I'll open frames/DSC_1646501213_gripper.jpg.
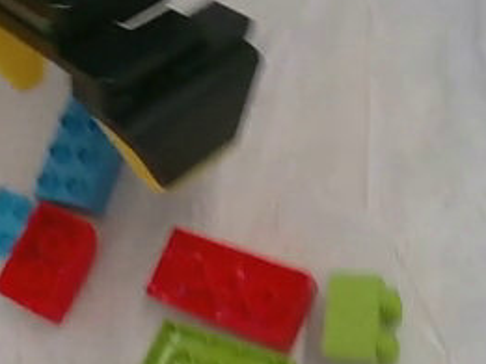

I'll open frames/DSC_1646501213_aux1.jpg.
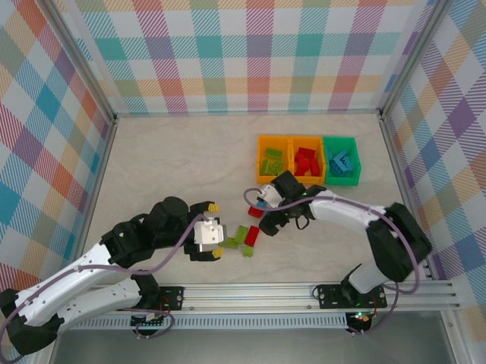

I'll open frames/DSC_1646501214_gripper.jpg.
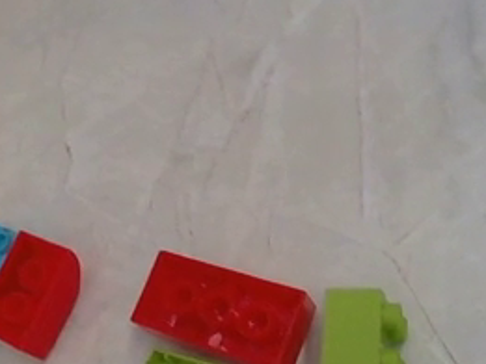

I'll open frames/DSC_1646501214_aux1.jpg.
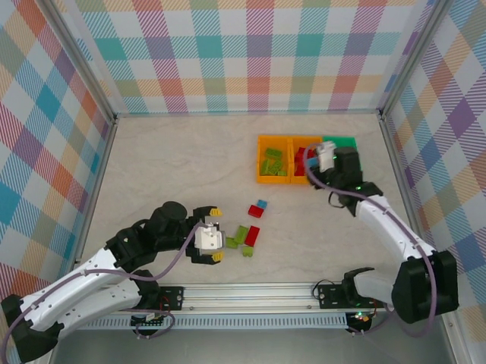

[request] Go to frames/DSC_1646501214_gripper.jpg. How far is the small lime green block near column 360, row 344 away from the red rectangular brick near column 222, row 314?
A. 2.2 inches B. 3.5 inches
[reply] A
